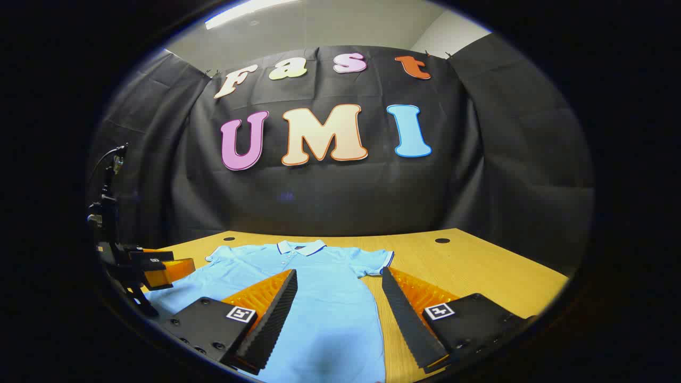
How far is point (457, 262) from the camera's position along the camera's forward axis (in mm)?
315

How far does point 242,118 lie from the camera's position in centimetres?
64.6

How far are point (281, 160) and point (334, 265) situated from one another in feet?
1.687

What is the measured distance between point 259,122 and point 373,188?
59.9 cm

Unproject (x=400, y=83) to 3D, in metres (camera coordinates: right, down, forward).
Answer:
(0.303, -0.649, 0.642)

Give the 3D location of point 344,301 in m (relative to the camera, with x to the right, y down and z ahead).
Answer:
(0.006, 0.202, 0.236)

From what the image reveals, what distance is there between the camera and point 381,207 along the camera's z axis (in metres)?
0.661

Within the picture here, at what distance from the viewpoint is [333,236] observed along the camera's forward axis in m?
0.697

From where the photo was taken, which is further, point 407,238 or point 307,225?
point 307,225

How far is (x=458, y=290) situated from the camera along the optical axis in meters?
0.206

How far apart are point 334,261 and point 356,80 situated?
0.894 meters

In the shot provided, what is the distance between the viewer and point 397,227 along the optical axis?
66.6 centimetres

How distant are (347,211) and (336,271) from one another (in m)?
0.349

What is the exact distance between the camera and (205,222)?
0.682 meters

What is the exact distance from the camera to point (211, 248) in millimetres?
441

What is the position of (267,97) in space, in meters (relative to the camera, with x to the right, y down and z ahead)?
(-0.360, -0.553, 0.647)

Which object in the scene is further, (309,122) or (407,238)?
(309,122)

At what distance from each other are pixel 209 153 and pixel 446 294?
997 millimetres

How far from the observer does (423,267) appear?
332mm

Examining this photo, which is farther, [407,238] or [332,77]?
[332,77]

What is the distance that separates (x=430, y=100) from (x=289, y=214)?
0.907 m
